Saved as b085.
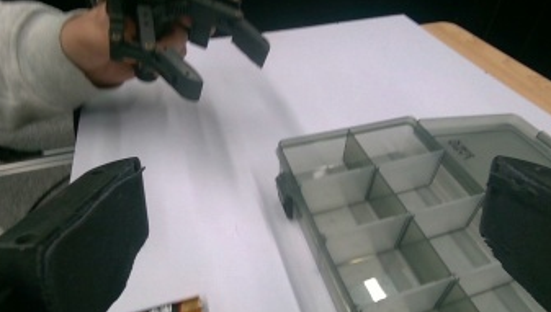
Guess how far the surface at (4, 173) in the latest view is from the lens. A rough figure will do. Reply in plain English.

About 1229 millimeters from the camera.

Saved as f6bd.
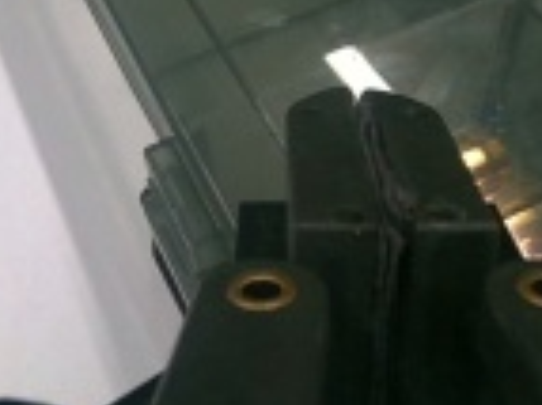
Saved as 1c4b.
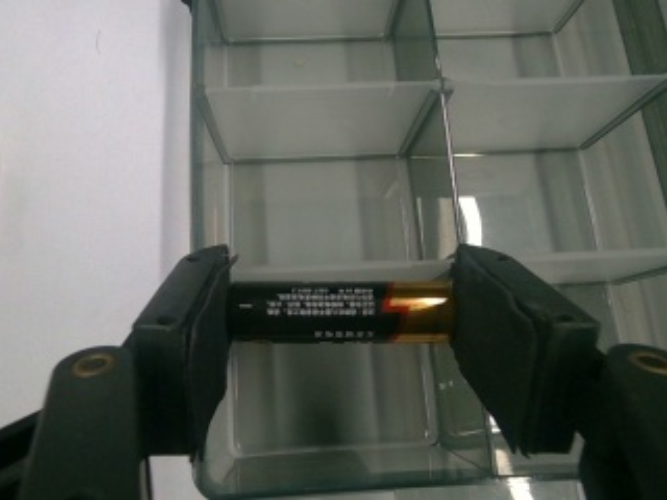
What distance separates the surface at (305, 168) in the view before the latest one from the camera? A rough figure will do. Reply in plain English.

It's roughly 88 millimeters from the lens.

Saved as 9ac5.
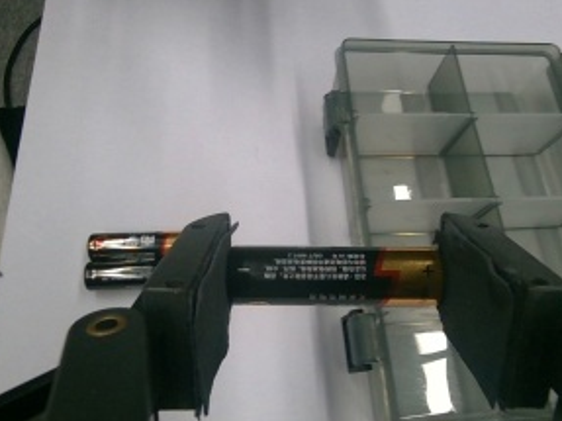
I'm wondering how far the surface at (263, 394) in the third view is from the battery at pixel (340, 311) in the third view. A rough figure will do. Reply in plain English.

Roughly 64 millimeters in a straight line.

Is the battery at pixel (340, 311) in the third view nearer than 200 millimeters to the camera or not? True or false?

true

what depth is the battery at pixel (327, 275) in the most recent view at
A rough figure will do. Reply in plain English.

It's 83 millimeters away.

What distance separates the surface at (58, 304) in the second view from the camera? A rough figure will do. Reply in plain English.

I'd say 162 millimeters.

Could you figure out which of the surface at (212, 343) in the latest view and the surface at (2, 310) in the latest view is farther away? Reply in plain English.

It would be the surface at (2, 310) in the latest view.

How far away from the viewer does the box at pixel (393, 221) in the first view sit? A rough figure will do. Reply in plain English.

Close to 238 millimeters.

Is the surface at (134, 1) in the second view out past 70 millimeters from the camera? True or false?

true

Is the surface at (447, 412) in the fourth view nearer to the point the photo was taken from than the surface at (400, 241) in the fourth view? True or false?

true

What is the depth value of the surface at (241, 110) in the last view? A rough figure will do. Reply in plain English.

It's about 260 millimeters away.

